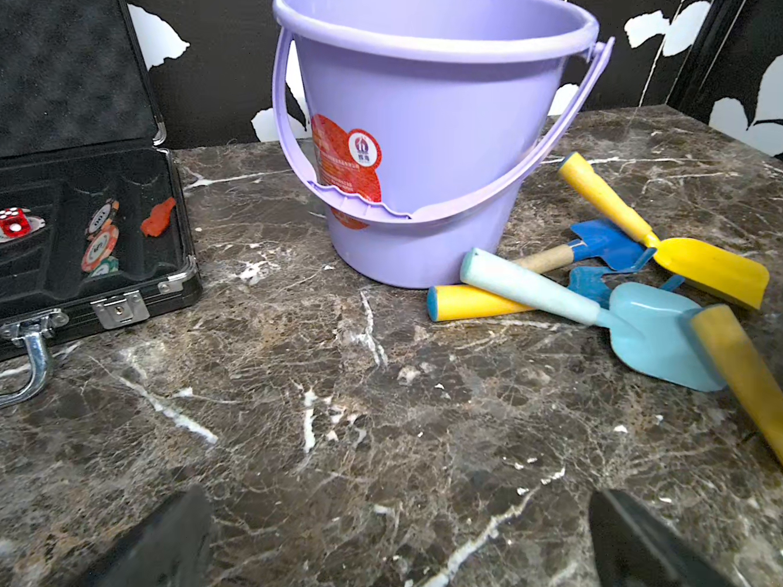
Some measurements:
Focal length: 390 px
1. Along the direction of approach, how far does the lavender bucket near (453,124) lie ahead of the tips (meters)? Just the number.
0.174
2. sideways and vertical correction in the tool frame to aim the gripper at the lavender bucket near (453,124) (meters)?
0.032 right, 0.062 up
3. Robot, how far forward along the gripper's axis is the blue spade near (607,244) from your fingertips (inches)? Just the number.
11.2
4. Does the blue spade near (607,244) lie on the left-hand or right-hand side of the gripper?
right
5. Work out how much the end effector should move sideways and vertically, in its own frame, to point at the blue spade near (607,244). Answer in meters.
0.199 right, 0.049 down
